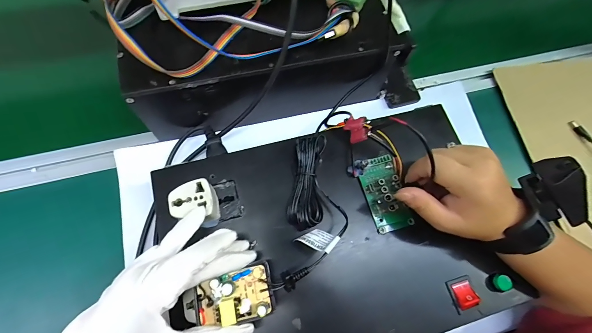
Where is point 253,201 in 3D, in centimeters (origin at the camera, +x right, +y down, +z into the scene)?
(-4.8, 4.0, 32.3)

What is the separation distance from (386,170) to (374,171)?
13 millimetres

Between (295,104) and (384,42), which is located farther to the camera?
(295,104)

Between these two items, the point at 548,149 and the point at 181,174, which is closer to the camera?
the point at 181,174

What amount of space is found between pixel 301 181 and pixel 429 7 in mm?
1161

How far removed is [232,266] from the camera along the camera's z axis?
0.712 feet

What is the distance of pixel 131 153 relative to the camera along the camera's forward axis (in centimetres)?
35.9

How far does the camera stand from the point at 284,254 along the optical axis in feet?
1.044

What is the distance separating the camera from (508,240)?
254 mm

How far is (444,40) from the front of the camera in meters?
1.092

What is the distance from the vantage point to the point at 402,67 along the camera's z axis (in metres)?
0.425

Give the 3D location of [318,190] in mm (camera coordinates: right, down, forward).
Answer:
(23, 25, 295)

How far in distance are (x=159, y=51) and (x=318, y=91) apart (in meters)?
0.200

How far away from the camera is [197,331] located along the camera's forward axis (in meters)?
0.198

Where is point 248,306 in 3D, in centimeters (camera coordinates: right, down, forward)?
(-3.5, 10.3, 21.0)

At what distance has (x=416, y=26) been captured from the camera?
4.048ft

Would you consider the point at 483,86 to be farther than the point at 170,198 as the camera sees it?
Yes

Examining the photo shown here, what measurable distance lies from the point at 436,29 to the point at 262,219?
1.123m

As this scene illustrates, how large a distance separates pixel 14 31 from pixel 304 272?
0.553m

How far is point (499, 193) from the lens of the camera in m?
0.245

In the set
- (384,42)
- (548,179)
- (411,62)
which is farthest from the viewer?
(411,62)

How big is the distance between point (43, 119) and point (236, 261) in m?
0.463

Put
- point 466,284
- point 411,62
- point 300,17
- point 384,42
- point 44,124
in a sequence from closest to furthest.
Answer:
point 466,284 < point 384,42 < point 300,17 < point 44,124 < point 411,62
